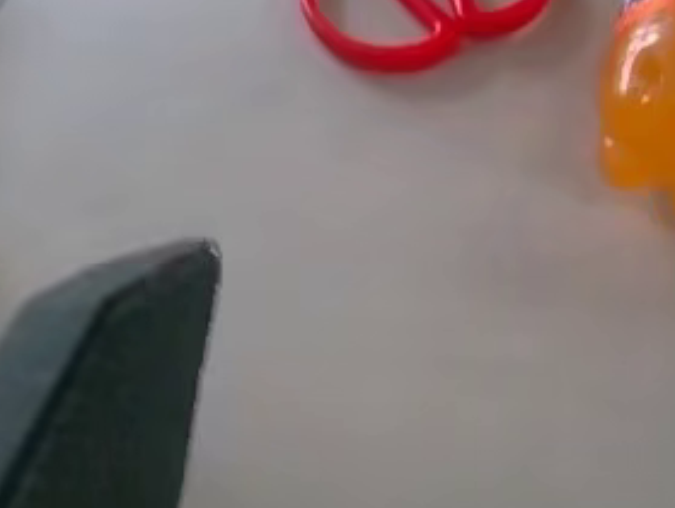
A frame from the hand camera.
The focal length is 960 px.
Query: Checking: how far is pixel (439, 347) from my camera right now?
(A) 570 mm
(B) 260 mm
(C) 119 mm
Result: (B)
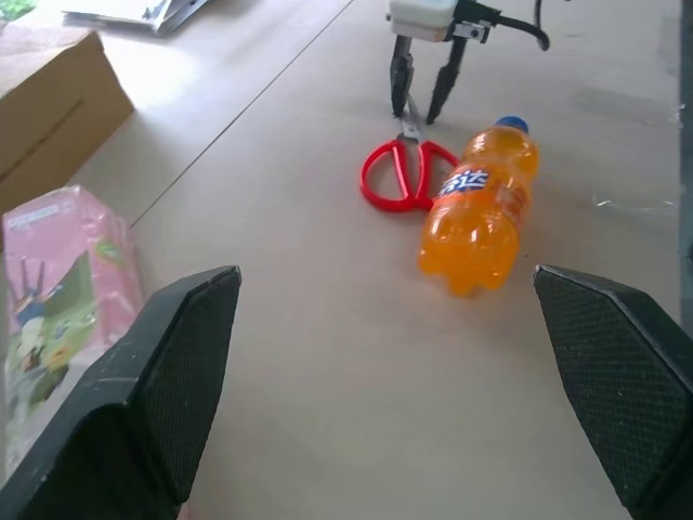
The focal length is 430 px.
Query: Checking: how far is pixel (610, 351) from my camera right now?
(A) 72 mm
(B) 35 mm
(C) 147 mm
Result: (A)
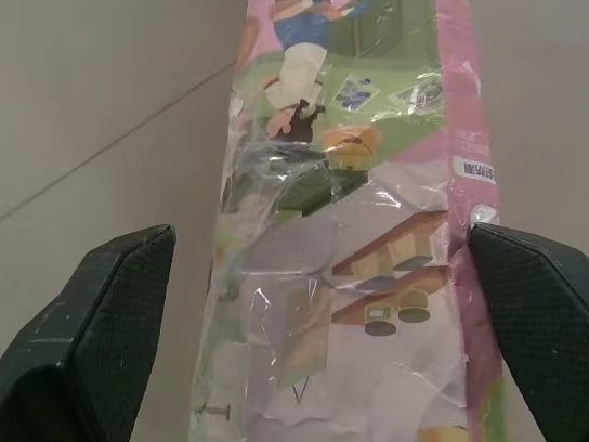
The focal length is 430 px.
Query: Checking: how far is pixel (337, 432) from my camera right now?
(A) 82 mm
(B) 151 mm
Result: (A)
